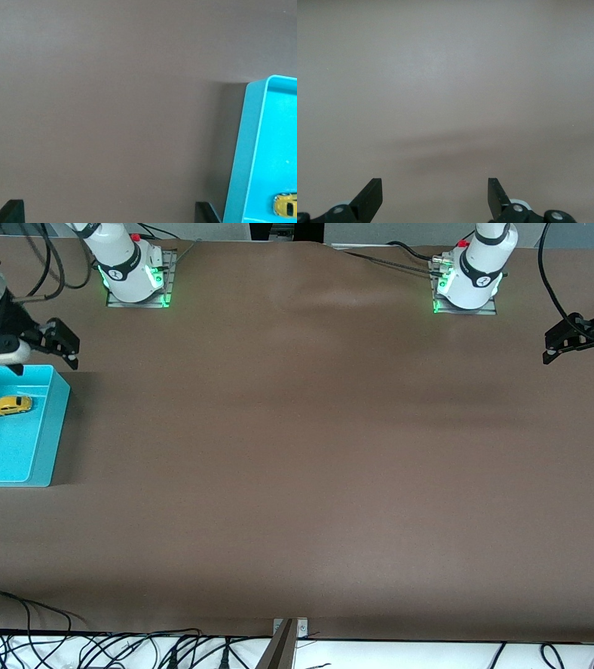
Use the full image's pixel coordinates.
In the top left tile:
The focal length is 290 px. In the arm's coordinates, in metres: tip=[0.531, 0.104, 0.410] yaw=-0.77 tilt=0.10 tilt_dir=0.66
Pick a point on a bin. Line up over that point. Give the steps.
Bin: at (250, 146)
Going straight down, the gripper lands at: (121, 128)
Error right in the image ≈ 0.228 m
Error up in the image ≈ -0.028 m
Image right, in the arm's axes = (cos(yaw), sin(yaw)) = (cos(-0.77), sin(-0.77)) = (0.718, -0.696)
Image up, in the arm's axes = (-sin(yaw), cos(yaw)) = (0.696, 0.718)
Move = error right × image right + error up × image up = 0.228 × (0.718, -0.696) + (-0.028) × (0.696, 0.718) = (0.144, -0.179) m
Goal = tip + move = (0.531, 0.104) + (0.144, -0.179) = (0.675, -0.075) m
Distance to move = √(0.144² + (-0.179)²) = 0.230 m
Already lined up (within 0.02 m)? 0.230 ≥ 0.02, so no
